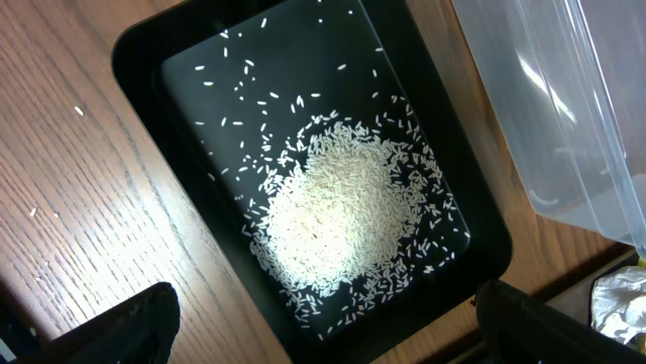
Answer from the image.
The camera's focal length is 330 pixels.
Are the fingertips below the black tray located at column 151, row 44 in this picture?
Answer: Yes
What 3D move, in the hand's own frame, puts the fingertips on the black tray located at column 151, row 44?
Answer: 4.4 in to the left, 2.3 in up and 6.1 in forward
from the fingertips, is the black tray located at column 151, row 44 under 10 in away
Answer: Yes
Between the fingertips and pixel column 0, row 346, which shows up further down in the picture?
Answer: Pixel column 0, row 346
